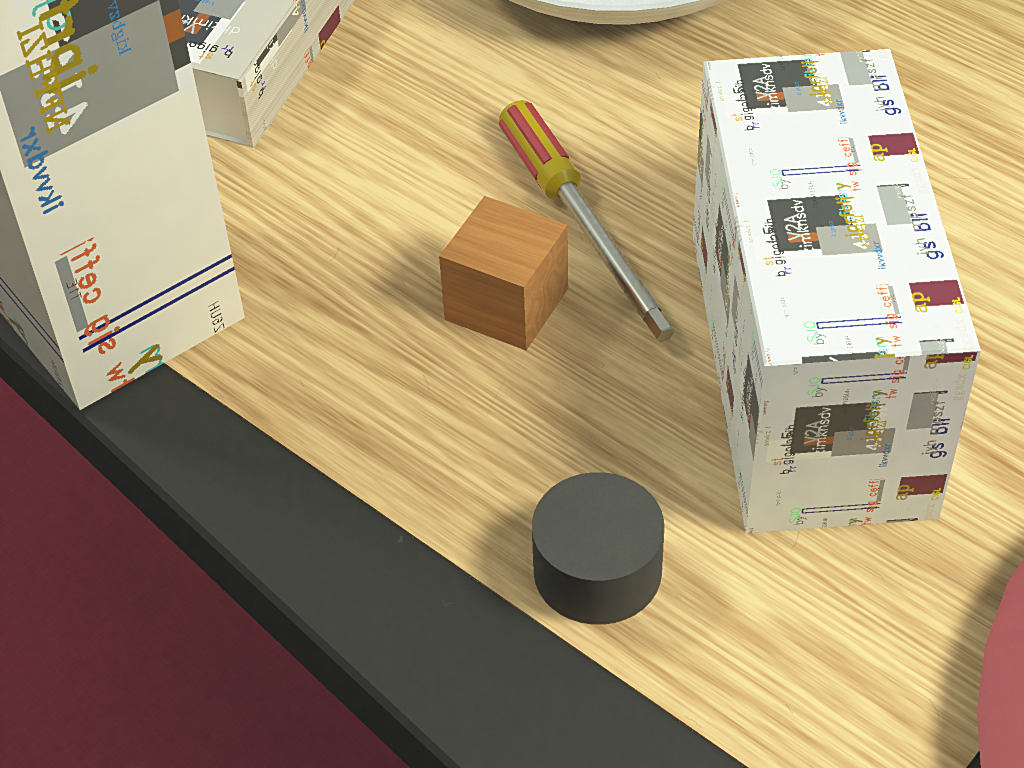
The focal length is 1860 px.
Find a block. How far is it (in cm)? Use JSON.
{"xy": [504, 272], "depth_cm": 60.7}
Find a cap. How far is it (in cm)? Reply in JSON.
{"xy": [597, 548], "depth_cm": 54.6}
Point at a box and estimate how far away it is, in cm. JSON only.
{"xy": [828, 293], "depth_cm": 53.0}
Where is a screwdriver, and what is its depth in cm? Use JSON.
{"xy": [565, 188], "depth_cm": 66.1}
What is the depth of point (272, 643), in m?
1.653
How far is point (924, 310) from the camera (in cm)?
52.5
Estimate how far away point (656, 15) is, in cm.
69.5
